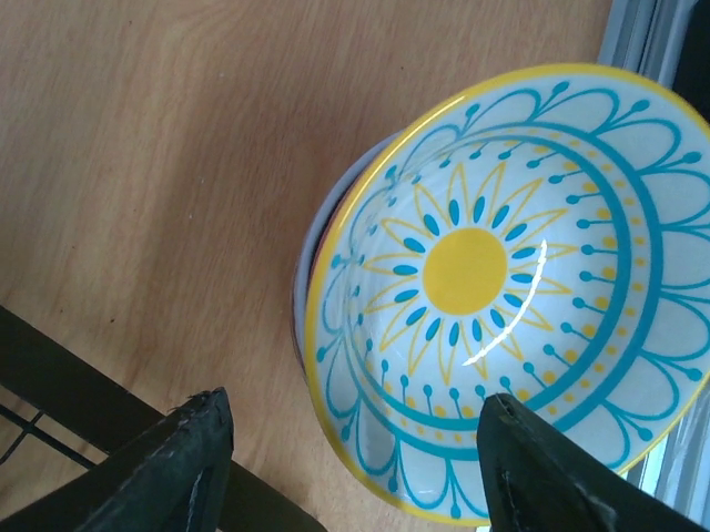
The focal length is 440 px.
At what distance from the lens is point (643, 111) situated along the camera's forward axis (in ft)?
0.335

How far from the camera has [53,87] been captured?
0.216 metres

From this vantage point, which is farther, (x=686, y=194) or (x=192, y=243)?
(x=192, y=243)

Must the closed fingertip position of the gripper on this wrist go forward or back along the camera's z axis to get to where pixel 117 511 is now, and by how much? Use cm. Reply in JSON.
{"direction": "back", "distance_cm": 4.2}

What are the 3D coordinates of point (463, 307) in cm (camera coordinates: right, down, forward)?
(3.9, 1.6, 15.2)

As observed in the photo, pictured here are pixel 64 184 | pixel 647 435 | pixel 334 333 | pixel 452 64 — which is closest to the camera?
pixel 334 333

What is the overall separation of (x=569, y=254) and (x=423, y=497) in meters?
0.092

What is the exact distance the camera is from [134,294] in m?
0.217

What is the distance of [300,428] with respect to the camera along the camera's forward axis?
224mm

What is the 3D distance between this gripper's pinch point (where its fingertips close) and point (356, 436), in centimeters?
1.8

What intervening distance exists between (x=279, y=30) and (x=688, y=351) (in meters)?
0.232

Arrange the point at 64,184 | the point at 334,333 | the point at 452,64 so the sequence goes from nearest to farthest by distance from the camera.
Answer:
the point at 334,333 < the point at 64,184 < the point at 452,64

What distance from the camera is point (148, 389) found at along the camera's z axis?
215mm

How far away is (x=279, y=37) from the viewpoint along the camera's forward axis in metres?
0.233

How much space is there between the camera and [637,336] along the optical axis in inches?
5.43

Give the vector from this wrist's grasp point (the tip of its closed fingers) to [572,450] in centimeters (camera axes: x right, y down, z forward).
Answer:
(3.3, -0.5, -3.0)

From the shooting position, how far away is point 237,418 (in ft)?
0.723

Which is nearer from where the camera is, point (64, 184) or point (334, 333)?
point (334, 333)

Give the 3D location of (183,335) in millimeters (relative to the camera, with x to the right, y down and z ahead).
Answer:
(-85, 37, 219)

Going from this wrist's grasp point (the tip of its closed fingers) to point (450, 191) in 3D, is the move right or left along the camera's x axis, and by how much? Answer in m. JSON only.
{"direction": "right", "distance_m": 0.031}

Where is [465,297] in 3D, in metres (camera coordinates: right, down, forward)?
(0.040, 0.012, 0.152)

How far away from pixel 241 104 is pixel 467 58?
13.0 centimetres

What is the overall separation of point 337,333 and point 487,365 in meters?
0.075

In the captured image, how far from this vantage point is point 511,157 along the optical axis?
0.430 feet

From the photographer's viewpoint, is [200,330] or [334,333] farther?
[200,330]

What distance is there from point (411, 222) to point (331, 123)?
11.9 cm
